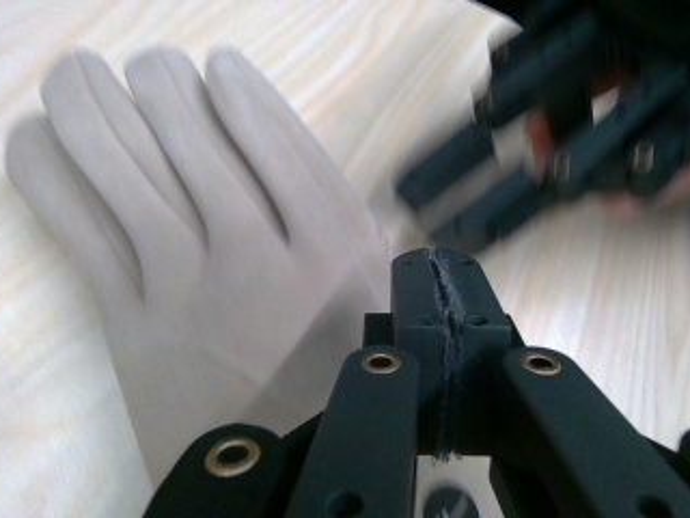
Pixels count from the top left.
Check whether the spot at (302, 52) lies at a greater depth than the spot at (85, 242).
yes
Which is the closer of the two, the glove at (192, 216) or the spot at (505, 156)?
the glove at (192, 216)
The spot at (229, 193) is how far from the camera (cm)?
around 17.8 centimetres
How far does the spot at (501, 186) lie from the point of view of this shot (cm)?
around 15.5 centimetres
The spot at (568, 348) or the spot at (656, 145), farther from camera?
the spot at (568, 348)
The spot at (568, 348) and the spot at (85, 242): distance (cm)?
around 17.4 centimetres
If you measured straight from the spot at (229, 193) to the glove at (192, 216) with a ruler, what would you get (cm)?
around 1.6 centimetres
